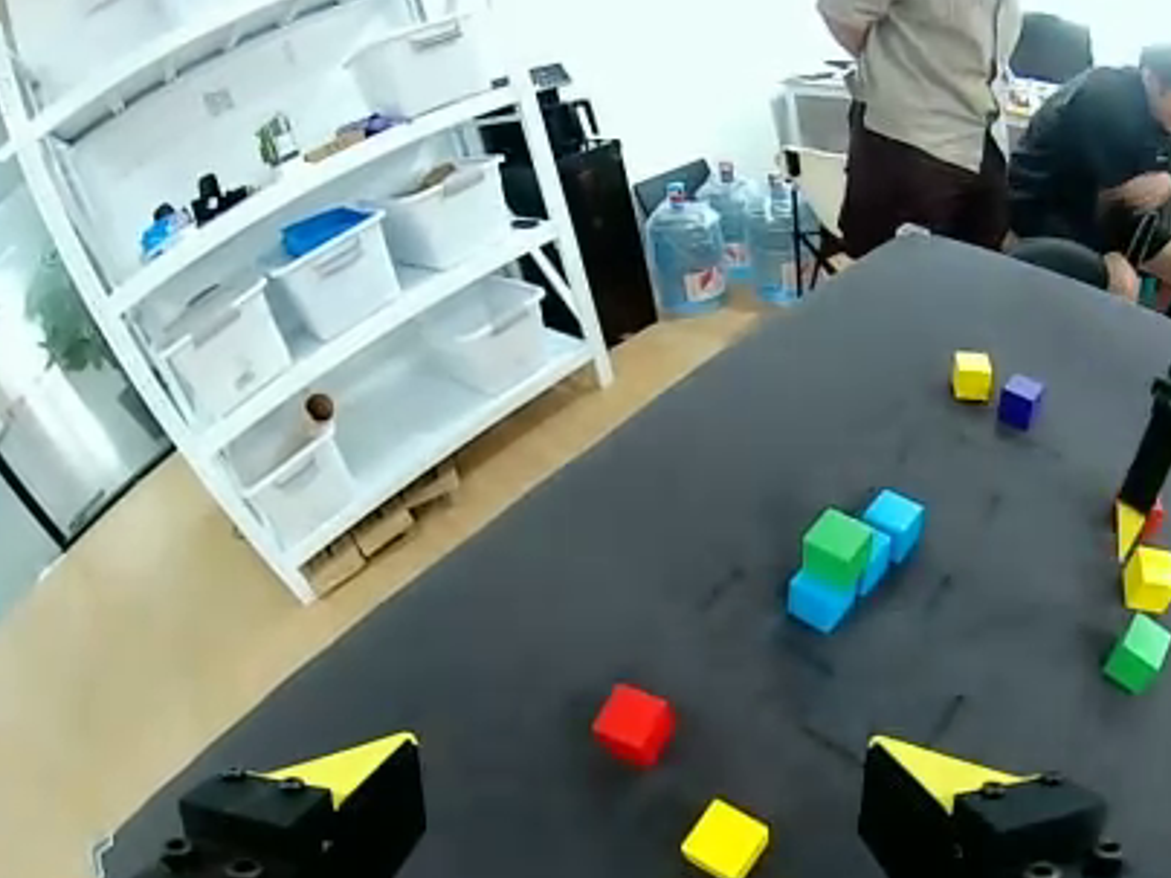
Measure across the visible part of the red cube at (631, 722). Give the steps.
Actual size ≈ 3.8 cm
Endpoints: (601, 708), (666, 740)
Size in the image = √((666 - 601)² + (740 - 708)²) = 72 px
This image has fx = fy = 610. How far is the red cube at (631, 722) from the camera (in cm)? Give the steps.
Distance from the camera = focal length · actual size / size in the image = 610 · 3.8 / 72 = 32.2 cm
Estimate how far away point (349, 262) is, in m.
1.203
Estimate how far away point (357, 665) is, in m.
0.399
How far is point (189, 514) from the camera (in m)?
1.974
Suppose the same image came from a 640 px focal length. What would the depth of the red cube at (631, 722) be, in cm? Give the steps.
Distance from the camera = focal length · actual size / size in the image = 640 · 3.8 / 72 = 33.8 cm
